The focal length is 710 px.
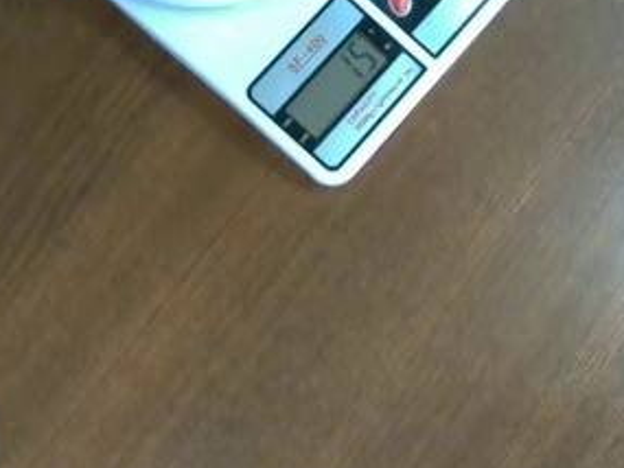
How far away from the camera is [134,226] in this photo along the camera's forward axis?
33.7cm

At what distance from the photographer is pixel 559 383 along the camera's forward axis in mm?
334

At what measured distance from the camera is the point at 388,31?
1.078 feet

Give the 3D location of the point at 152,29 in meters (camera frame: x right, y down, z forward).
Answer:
(-0.073, -0.094, 0.322)

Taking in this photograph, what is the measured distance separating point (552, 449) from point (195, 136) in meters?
0.222

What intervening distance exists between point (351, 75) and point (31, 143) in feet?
0.510

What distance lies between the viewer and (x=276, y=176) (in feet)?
1.116

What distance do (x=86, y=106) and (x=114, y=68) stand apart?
0.89 inches

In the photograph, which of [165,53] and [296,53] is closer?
[296,53]

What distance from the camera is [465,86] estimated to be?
0.346 metres

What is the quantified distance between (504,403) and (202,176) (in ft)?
0.581

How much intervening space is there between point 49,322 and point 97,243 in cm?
4.2

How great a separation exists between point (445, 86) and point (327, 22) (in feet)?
0.220

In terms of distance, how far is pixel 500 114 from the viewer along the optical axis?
34.5cm

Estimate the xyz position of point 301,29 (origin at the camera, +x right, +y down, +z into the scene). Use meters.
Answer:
(-0.005, -0.095, 0.324)

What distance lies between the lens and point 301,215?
33.9cm

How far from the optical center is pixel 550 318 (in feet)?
1.105

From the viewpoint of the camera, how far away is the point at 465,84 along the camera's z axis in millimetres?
346

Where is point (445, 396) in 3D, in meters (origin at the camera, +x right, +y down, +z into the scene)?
(0.062, 0.075, 0.333)

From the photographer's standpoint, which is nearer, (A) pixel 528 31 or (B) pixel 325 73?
(B) pixel 325 73
